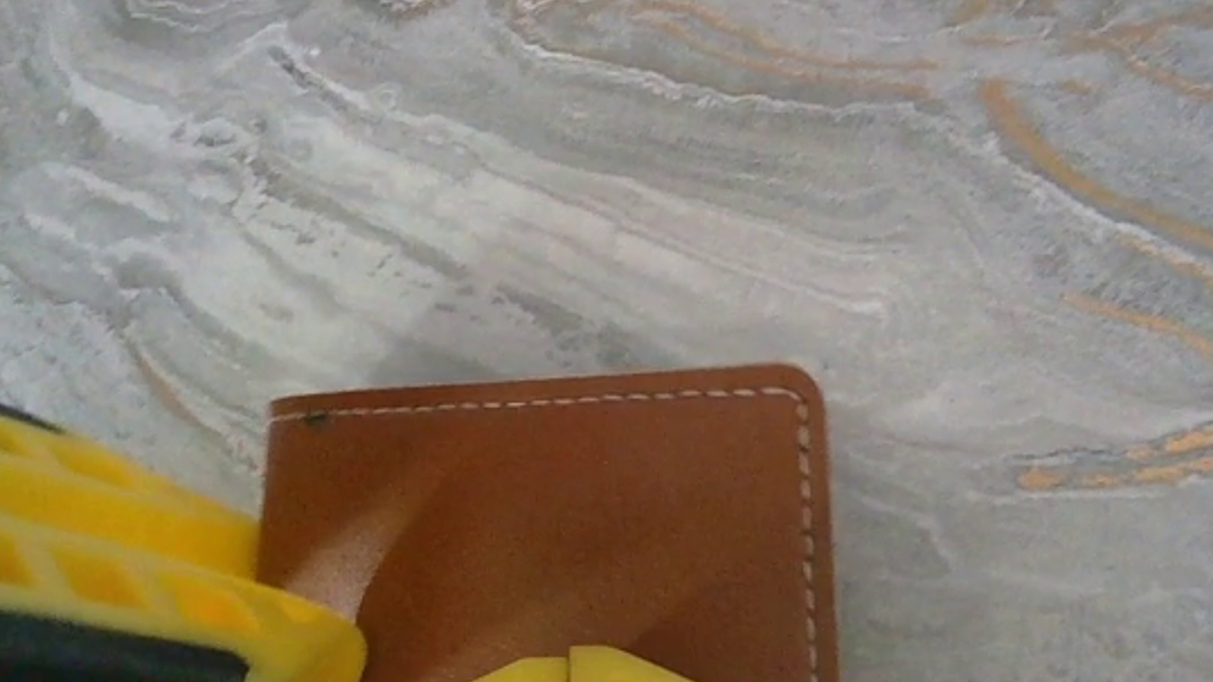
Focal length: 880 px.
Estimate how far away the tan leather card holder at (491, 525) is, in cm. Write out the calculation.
Physical span ≈ 7.0 cm
Edge pixels: (269, 580), (828, 552)
Span in pixels = √((828 − 269)² + (580 − 552)²) = 560 px
Distance from the camera = focal length × physical span / span in pixels = 880 × 7.0 / 560 = 11.0 cm
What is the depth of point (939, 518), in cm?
10.6
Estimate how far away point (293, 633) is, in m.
0.093
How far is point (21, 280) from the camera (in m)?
0.158
